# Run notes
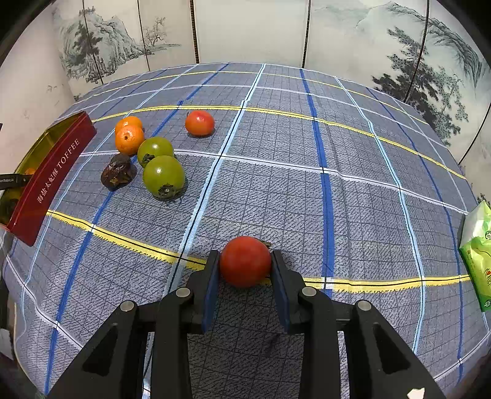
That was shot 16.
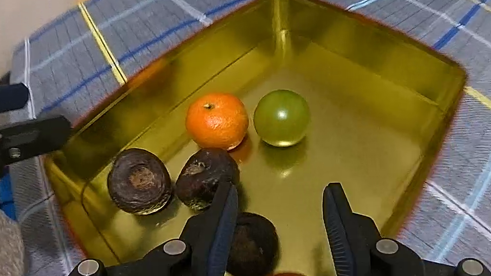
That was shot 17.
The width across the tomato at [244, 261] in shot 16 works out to 30 millimeters.
